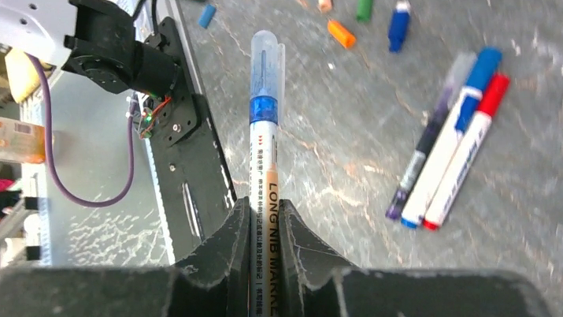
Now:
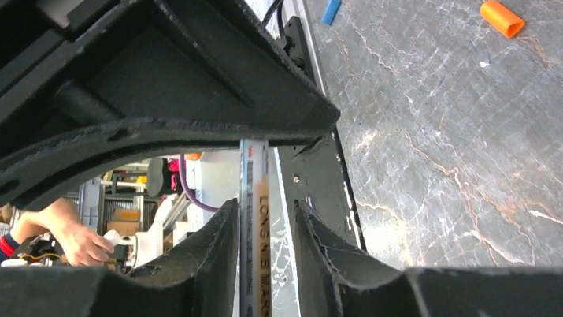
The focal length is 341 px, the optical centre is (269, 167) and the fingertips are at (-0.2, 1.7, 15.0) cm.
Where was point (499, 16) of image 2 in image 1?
[340, 32]
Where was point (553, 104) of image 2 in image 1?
[374, 93]
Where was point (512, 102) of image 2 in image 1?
[350, 92]
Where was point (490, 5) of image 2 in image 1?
[334, 24]
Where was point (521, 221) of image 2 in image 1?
[359, 175]
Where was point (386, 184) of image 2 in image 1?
[259, 162]
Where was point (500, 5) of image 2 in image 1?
[340, 26]
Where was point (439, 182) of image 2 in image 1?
[303, 155]
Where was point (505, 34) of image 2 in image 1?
[344, 45]
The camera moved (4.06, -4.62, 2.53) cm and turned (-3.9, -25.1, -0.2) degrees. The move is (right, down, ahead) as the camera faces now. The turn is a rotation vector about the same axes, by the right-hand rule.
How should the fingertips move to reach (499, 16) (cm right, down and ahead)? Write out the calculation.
In image 1: (340, 32)
Lens distortion: small
Corrected for the turn = (340, 32) rotated by (3.9, 25.1, 0.2) degrees = (532, -30)
Shift in y = -30 - 16 = -46 px
Pixels from centre = -30 - 167 = -197 px
Depth = (focal length * move down - pixels from centre * move ahead) / shift = (341 * (-4.62) - (-197) * 2.53) / (-46) = (-1575.42 - (-498.41)) / (-46) = -1077.01 / (-46) = 23.4 cm
Right of the camera: about 15.9 cm
Down from the camera: about -10.5 cm
From the fingertips = (right, down, depth) - fingertips = (15.9, -10.5, 23.4) - (-0.2, 1.7, 15.0) = (16.1, -12.2, 8.4) cm
Would the fingertips close on that exact spot? no
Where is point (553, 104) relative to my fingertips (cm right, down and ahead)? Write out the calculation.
In image 1: (374, 93)
Lens distortion: small
Corrected for the turn = (374, 93) rotated by (3.9, 25.1, 0.2) degrees = (584, 43)
Shift in y = 43 - 104 = -61 px
Pixels from centre = 43 - 167 = -124 px
Depth = (focal length * move down - pixels from centre * move ahead) / shift = (341 * (-4.62) - (-124) * 2.53) / (-61) = (-1575.42 - (-313.72)) / (-61) = -1261.7 / (-61) = 20.7 cm
Right of the camera: about 17.4 cm
Down from the camera: about -3.9 cm
From the fingertips = (right, down, depth) - fingertips = (17.4, -3.9, 20.7) - (-0.2, 1.7, 15.0) = (17.6, -5.6, 5.7) cm
Would the fingertips close on that exact spot? no
